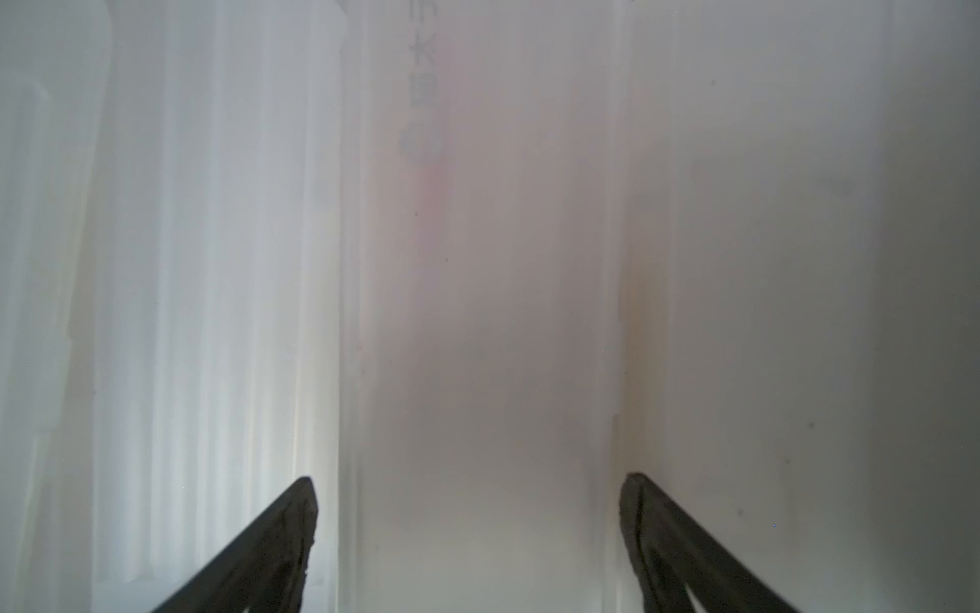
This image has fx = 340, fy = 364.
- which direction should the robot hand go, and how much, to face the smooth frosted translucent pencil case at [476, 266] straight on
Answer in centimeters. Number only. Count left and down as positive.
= 0.0, -5.0
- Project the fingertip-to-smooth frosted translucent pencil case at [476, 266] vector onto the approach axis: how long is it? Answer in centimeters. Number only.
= 3.5
